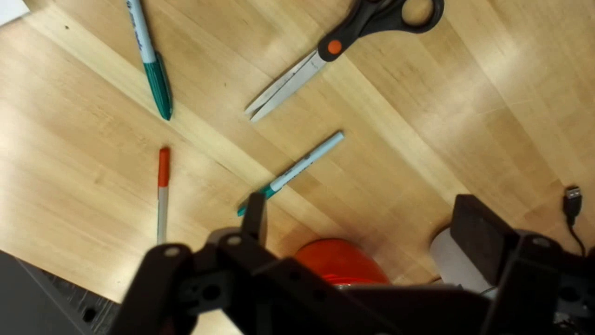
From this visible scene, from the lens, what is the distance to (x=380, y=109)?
1.051 feet

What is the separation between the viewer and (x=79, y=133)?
31.6 centimetres

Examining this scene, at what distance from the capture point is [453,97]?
319mm

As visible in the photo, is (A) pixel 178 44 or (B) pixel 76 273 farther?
(B) pixel 76 273

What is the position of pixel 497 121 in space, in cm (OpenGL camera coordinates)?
(19.6, 4.6, -33.6)

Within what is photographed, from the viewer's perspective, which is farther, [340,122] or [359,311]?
[340,122]

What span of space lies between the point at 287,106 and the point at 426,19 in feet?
0.446

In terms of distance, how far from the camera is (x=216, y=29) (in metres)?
0.274

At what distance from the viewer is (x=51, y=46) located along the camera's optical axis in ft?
0.897

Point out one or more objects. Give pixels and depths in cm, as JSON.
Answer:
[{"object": "green-capped marker", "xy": [301, 164], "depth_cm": 33.9}, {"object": "grey cup", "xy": [452, 258], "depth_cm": 37.3}]

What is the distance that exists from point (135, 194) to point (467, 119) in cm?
34.4

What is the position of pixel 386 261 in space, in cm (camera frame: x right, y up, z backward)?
(11.2, -11.9, -43.2)

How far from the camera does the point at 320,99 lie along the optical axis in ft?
1.021

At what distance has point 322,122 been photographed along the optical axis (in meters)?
0.324

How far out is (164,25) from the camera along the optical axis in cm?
27.0

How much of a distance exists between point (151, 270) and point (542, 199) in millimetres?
437

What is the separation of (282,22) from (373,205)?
21.5 cm

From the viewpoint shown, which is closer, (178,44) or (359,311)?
(359,311)
